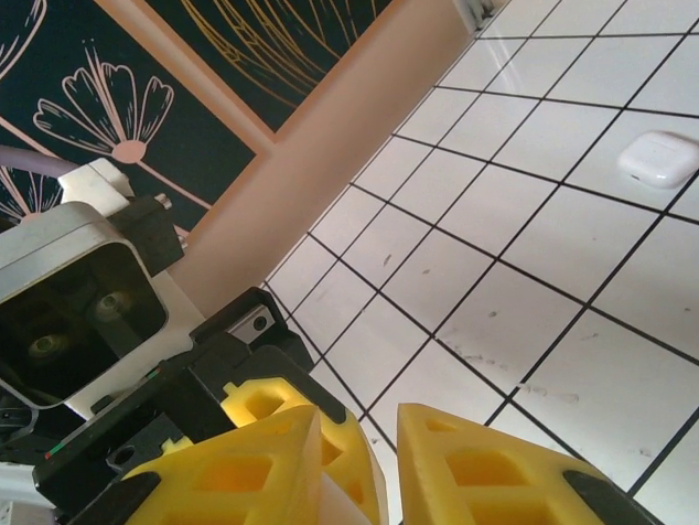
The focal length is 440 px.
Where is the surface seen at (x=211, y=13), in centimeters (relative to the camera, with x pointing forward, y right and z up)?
(57.1, -18.2, 32.7)

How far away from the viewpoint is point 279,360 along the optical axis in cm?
14.2

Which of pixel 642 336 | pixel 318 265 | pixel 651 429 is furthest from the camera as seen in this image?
pixel 318 265

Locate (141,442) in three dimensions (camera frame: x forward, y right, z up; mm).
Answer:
(129, -62, -54)

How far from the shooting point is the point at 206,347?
15.3cm

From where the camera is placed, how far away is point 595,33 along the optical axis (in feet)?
1.715

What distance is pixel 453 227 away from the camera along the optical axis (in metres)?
0.491

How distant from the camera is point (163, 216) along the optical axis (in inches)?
5.10

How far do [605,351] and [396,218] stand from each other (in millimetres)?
296

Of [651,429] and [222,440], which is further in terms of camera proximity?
[651,429]

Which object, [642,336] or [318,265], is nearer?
[642,336]

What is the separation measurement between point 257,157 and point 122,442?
580 mm

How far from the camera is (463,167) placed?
0.536m

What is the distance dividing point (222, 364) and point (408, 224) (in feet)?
1.385

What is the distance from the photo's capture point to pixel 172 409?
0.459 ft

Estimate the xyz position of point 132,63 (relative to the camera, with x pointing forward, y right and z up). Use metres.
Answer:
(0.548, -0.274, 0.252)

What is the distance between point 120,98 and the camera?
555 millimetres

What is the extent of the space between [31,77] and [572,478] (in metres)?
0.648

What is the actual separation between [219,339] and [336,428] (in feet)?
0.184

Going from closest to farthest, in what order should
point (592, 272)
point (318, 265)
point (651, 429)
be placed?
point (651, 429)
point (592, 272)
point (318, 265)

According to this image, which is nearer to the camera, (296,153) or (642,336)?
(642,336)

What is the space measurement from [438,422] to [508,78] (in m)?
0.599

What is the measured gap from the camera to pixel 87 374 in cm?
12.1
